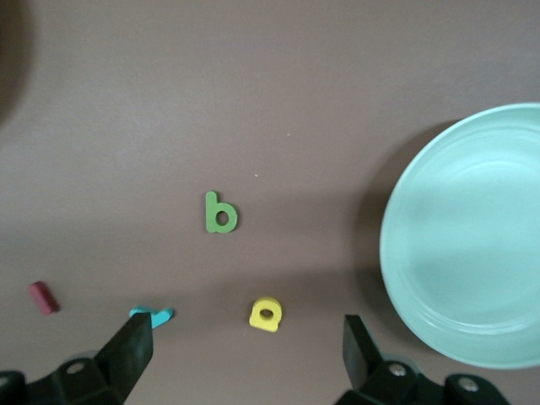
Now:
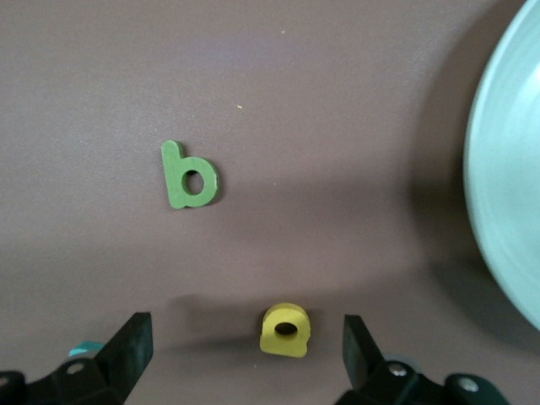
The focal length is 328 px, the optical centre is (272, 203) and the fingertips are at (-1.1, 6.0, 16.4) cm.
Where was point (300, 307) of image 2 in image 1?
[277, 300]
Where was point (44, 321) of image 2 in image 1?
[114, 290]
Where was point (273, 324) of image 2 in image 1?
[259, 309]
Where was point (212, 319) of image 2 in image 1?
[220, 301]
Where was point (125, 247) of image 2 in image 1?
[173, 251]
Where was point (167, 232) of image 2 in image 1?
[201, 245]
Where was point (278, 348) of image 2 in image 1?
[260, 325]
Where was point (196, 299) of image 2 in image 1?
[212, 288]
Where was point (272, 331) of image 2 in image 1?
[257, 313]
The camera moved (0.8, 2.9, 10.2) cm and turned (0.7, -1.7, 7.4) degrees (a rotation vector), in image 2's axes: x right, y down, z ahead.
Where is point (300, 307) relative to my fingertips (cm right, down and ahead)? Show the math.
Match in image 1: (277, 300)
Lens distortion: small
With the camera's turn undone = (277, 300) rotated by (-0.7, 1.7, -7.4) degrees = (300, 302)
Shift in y = 302 - 307 = -5 px, too small to triangulate
Estimated depth ≈ 16.8 cm
Right of the camera = (x - centre x) · depth / focal length = (300 - 272) · 16.8 / 328 = 1.4 cm
Down from the camera = (y - centre y) · depth / focal length = (307 - 203) · 16.8 / 328 = 5.3 cm
From the fingertips = (right, down, depth) - fingertips = (1.4, 5.3, 16.8) - (-1.1, 6.0, 16.4) = (2.5, -0.7, 0.4) cm
Between the fingers? maybe
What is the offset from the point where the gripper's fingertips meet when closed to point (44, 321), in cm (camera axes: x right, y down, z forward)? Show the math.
Match in image 1: (114, 290)
Lens distortion: small
With the camera's turn undone = (114, 290) rotated by (-0.7, 1.7, -7.4) degrees = (138, 312)
Shift in x = 138 - 44 = 94 px
Pixels from centre = 138 - 272 = -134 px
Depth = (focal length · move right - pixels from centre · move ahead) / shift = (328 · 0.8 - (-134) · 10.2) / 94 = (262.4 - (-1366.8)) / 94 = 1629.2 / 94 = 17.3 cm
Right of the camera ≈ -12.2 cm
Down from the camera ≈ 6.3 cm
From the fingertips = (right, down, depth) - fingertips = (-12.2, 6.3, 17.3) - (-1.1, 6.0, 16.4) = (-11.1, 0.3, 0.9) cm
Between the fingers? no
